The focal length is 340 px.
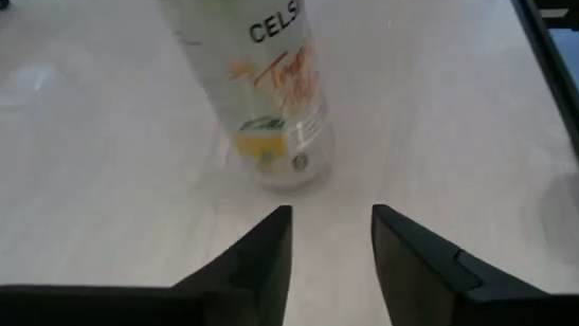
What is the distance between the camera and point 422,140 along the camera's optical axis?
22.7 cm

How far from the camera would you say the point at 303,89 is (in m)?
0.154

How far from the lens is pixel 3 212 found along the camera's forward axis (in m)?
0.222

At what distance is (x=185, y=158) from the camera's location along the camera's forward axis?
234 millimetres

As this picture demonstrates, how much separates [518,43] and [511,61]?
2.4cm

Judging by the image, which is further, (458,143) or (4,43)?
(4,43)

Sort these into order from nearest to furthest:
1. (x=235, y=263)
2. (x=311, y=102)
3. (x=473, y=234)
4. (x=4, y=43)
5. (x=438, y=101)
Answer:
(x=235, y=263) → (x=311, y=102) → (x=473, y=234) → (x=438, y=101) → (x=4, y=43)

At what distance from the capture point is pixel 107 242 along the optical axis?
20.4cm

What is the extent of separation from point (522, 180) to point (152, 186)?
0.231 meters

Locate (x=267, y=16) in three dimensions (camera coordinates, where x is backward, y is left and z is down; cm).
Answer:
(-12.1, 0.8, -5.2)

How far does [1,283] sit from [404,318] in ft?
0.747

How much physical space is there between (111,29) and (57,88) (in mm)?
82

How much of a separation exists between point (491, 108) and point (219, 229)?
201 mm

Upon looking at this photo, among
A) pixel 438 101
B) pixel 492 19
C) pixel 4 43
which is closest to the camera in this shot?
pixel 438 101

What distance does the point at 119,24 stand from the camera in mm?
331

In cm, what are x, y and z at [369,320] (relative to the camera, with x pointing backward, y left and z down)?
(-16.9, -4.0, 7.8)

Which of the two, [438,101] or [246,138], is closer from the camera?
[246,138]

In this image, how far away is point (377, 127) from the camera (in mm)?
235

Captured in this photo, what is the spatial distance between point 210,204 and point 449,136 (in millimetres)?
162

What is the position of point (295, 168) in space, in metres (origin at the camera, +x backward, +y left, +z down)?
(-0.186, -0.003, 0.003)

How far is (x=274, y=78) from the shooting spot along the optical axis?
14.1 cm

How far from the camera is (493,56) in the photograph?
26.4 centimetres

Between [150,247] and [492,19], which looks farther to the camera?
[492,19]
